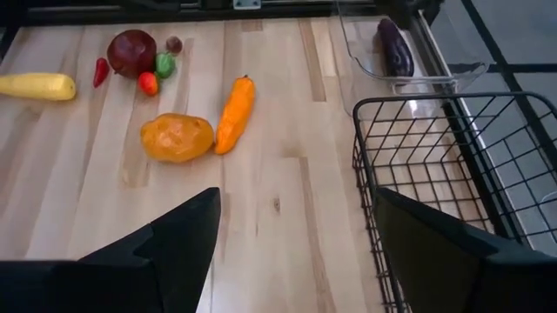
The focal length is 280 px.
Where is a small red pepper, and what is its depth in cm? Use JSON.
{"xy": [101, 69], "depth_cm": 45.6}
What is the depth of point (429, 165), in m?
0.402
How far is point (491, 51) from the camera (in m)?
1.655
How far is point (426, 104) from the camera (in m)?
0.450
